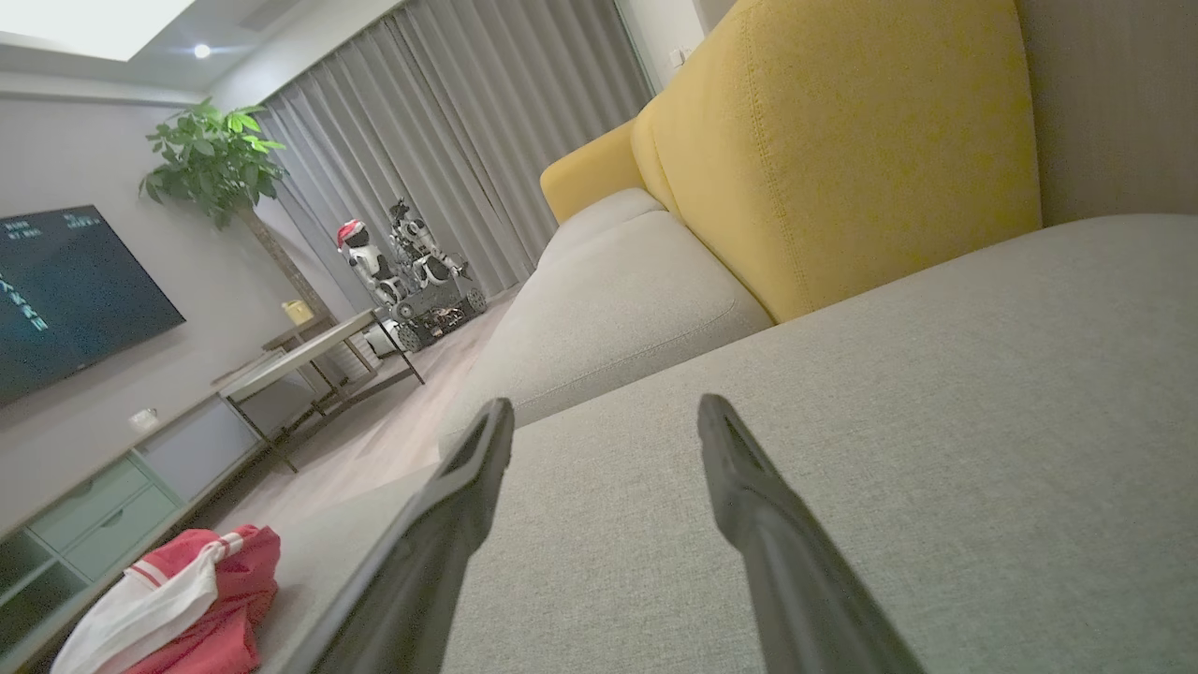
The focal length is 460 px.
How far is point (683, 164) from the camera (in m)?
0.964
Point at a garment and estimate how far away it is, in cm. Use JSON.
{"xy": [186, 599], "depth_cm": 34.8}
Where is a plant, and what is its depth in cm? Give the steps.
Pixel: (211, 154)
Edge pixels: (151, 199), (262, 135)
Size in pixels = √((262 − 151)² + (199 − 135)²) = 128 px
Physical size ≈ 75.7 cm
Distance from the camera = focal length × physical size ÷ size in pixels = 460 × 75.7 ÷ 128 = 272.0 cm
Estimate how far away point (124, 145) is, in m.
2.567
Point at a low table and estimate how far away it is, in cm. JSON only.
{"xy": [310, 351], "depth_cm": 202.4}
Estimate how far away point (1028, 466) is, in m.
0.208
